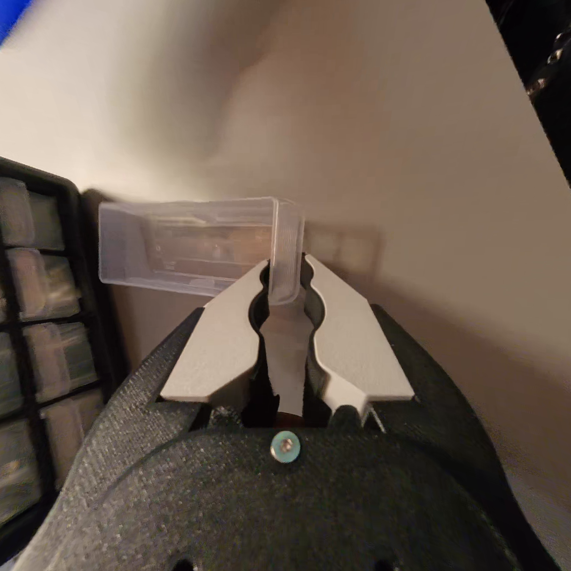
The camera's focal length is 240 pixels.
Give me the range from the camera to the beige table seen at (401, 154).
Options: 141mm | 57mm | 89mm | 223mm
141mm

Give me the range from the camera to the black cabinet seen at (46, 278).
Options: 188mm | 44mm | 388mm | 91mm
188mm

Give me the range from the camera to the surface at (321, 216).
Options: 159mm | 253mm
159mm

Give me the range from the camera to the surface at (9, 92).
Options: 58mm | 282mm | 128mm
282mm

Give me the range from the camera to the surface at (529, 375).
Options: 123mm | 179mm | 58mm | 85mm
123mm

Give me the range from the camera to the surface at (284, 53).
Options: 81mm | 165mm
165mm

